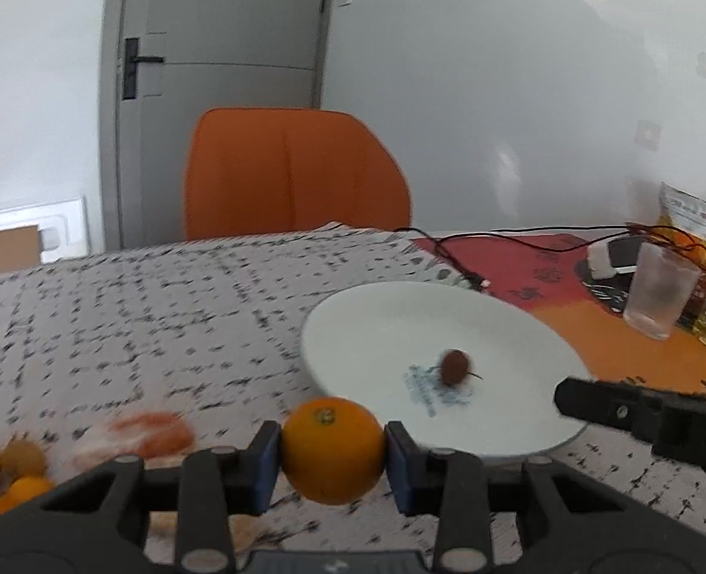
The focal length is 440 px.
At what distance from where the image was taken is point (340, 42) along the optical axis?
155.6 cm

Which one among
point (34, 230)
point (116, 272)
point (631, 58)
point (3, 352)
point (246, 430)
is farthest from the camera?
point (34, 230)

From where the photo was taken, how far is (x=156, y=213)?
1.58 metres

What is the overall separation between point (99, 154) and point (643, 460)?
1.71 meters

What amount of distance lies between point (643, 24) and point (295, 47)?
4.398 feet

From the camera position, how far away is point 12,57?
3.429ft

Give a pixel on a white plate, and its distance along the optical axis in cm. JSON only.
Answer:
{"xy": [381, 321], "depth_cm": 35.0}

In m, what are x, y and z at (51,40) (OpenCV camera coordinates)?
(-1.034, -0.901, 1.103)

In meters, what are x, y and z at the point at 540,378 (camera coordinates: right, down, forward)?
(0.142, 0.067, 0.308)

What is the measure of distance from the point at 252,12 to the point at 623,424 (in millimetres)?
1791

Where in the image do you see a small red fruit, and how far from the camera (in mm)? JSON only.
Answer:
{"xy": [454, 368], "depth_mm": 299}

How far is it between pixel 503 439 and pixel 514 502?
0.615ft

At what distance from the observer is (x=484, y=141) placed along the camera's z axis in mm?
1063

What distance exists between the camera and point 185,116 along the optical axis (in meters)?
1.50

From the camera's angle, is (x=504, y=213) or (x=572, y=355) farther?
(x=504, y=213)

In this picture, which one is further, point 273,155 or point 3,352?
point 273,155

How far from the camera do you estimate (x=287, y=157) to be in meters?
0.84

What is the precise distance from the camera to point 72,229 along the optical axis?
140.6cm

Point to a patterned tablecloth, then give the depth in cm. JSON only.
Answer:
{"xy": [101, 334], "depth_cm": 30.9}

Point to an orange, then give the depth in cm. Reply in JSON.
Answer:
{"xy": [333, 448], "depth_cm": 12.0}

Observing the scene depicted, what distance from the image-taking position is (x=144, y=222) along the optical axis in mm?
1572
